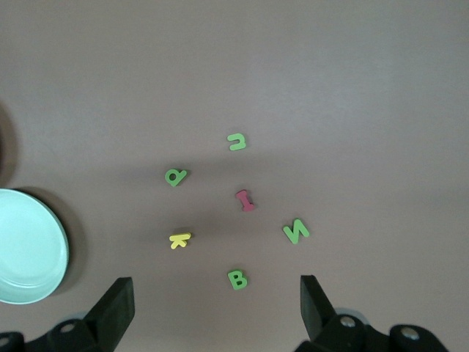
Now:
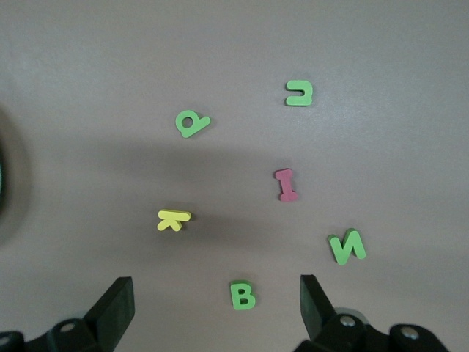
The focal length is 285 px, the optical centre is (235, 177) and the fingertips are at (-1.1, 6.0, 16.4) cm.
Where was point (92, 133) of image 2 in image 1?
[116, 197]
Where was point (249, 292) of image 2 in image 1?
[241, 276]
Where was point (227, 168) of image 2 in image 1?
[205, 198]
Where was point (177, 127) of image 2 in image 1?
[167, 181]
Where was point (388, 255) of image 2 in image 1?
[325, 230]
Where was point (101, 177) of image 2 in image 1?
[128, 223]
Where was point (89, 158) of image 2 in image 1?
[118, 213]
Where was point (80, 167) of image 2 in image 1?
[114, 220]
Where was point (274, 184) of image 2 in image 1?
[237, 202]
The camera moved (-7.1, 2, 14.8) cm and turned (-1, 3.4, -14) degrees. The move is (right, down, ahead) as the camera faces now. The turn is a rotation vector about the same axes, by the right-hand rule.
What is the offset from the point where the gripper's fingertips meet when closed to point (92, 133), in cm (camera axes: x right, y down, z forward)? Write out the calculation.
Same point in image 1: (116, 197)
Lens distortion: small
With the camera's turn undone = (116, 197) rotated by (1, -3.4, 14) degrees = (95, 160)
Shift in y = 160 - 133 = 27 px
Pixels from centre = 160 - 177 = -17 px
Depth = (focal length * move down - pixels from centre * move ahead) / shift = (285 * 2 - (-17) * 14.8) / 27 = (570 - (-251.6)) / 27 = 821.6 / 27 = 30.4 cm
Right of the camera = (x - centre x) * depth / focal length = (92 - 235) * 30.4 / 285 = -15.3 cm
Down from the camera = (y - centre y) * depth / focal length = (133 - 177) * 30.4 / 285 = -4.7 cm
Offset = (right, down, depth) - fingertips = (-15.3, -4.7, 30.4) - (-1.1, 6.0, 16.4) = (-14.2, -10.7, 14.0) cm
Between the fingers? no
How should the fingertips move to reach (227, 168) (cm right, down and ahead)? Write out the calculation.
Same point in image 1: (205, 198)
Lens distortion: small
With the camera's turn undone = (205, 198) rotated by (1, -3.4, 14) degrees = (184, 183)
Shift in x = 184 - 227 = -43 px
Pixels from centre = 184 - 235 = -51 px
Depth = (focal length * move right - pixels from centre * move ahead) / shift = (285 * (-7.1) - (-51) * 14.8) / (-43) = (-2023.5 - (-754.8)) / (-43) = -1268.7 / (-43) = 29.5 cm
Right of the camera = (x - centre x) * depth / focal length = (227 - 235) * 29.5 / 285 = -0.8 cm
Down from the camera = (y - centre y) * depth / focal length = (168 - 177) * 29.5 / 285 = -0.9 cm
Offset = (right, down, depth) - fingertips = (-0.8, -0.9, 29.5) - (-1.1, 6.0, 16.4) = (0.3, -6.9, 13.1) cm
Between the fingers? no
